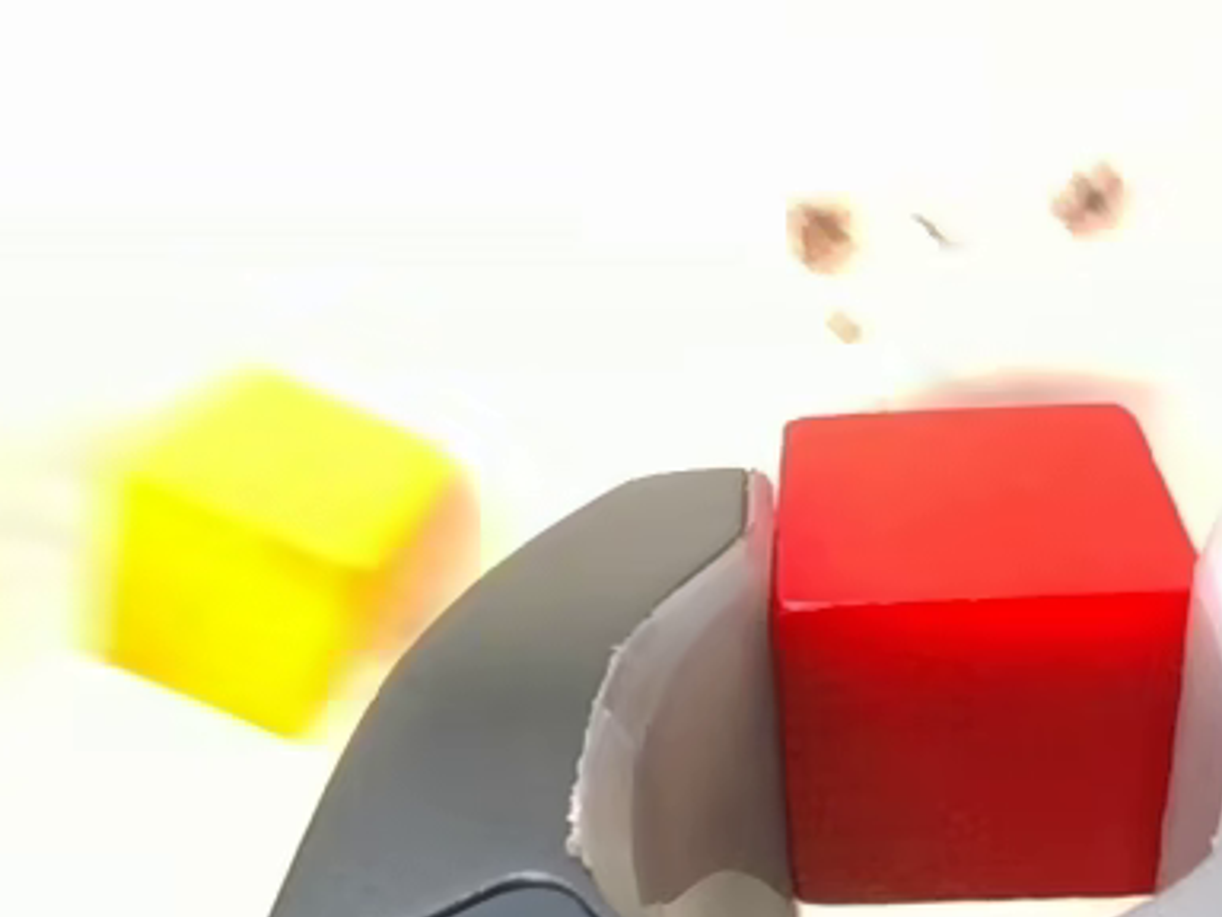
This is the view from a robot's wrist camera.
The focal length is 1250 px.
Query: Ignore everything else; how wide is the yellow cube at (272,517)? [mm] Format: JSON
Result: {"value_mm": 46}
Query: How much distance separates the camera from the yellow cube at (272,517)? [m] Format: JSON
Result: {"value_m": 0.191}
